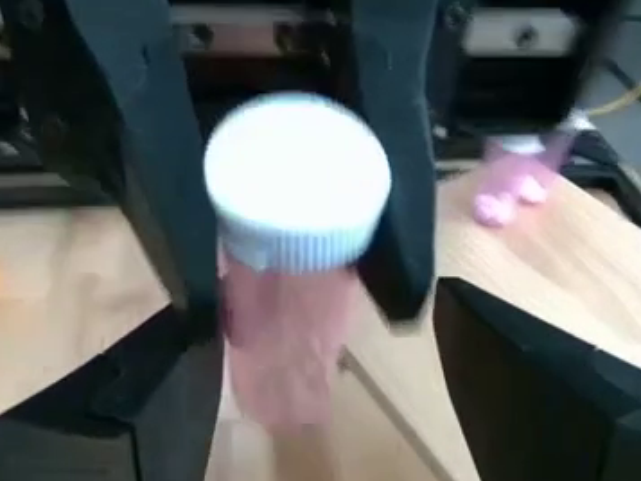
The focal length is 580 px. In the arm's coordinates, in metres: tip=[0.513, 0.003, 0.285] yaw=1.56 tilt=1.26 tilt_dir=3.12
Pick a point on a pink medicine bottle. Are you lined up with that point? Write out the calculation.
Pink medicine bottle: pixel (298, 182)
Going straight down, the gripper lands at: (341, 299)
Offset right in the image ~ -0.010 m
Offset up in the image ~ -0.004 m
Image right, in the arm's axes = (cos(yaw), sin(yaw)) = (cos(1.56), sin(1.56)) = (0.011, 1.000)
Image up, in the arm's axes = (-sin(yaw), cos(yaw)) = (-1.000, 0.011)
Move = offset right * image right + offset up * image up = -0.010 * (0.011, 1.000) + (-0.004) * (-1.000, 0.011) = (0.004, -0.010) m
New position = tip + move = (0.513, 0.003) + (0.004, -0.010) = (0.517, -0.007) m
Distance to move = sqrt(0.004**2 + (-0.010)**2) = 0.011 m
Lined up (within 0.02 m)? 0.011 < 0.02, so yes
